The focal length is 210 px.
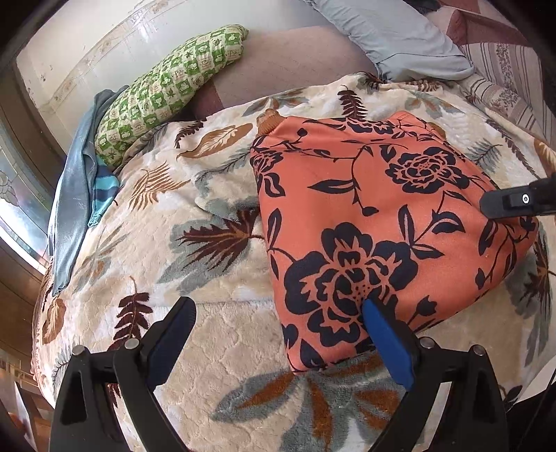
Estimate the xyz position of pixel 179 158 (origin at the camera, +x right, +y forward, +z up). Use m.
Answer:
(-0.184, 0.348, 0.151)

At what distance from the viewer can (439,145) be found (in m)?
0.155

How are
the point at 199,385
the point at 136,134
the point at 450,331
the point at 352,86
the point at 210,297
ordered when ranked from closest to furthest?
1. the point at 450,331
2. the point at 199,385
3. the point at 210,297
4. the point at 352,86
5. the point at 136,134

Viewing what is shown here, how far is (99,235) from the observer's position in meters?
0.319

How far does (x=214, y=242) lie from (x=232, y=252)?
3.2 cm

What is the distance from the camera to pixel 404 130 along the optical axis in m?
0.195

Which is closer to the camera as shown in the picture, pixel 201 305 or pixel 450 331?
pixel 450 331

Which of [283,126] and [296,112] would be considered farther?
[296,112]

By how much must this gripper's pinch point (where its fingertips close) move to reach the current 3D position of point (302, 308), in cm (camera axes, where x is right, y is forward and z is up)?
(1.5, -1.5, -0.4)

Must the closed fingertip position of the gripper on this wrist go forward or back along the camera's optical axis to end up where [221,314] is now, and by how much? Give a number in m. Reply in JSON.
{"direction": "forward", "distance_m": 0.042}

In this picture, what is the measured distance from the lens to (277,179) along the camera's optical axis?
0.172 metres

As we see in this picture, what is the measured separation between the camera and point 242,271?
0.191 meters

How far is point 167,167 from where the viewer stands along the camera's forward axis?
38.6 cm

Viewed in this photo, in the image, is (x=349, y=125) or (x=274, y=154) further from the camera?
(x=349, y=125)

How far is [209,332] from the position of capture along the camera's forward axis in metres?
0.164

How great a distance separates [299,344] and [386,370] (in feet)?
0.233

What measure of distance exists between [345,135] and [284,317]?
211 mm

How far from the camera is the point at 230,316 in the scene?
0.552ft

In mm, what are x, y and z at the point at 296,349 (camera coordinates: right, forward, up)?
(11, 110, -63)

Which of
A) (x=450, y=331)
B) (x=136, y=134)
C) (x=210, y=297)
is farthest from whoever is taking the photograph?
(x=136, y=134)

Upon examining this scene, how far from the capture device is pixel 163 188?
0.336 m

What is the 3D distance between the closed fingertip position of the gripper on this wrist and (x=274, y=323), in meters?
0.041

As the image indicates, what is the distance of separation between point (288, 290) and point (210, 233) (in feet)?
0.483

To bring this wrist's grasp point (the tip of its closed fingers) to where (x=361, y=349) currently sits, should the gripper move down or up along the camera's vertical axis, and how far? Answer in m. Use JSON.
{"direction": "down", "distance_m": 0.025}

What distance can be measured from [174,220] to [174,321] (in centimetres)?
21.7

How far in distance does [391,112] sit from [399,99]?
7.2 cm

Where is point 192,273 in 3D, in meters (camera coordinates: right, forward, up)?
(-0.086, 0.204, -0.034)
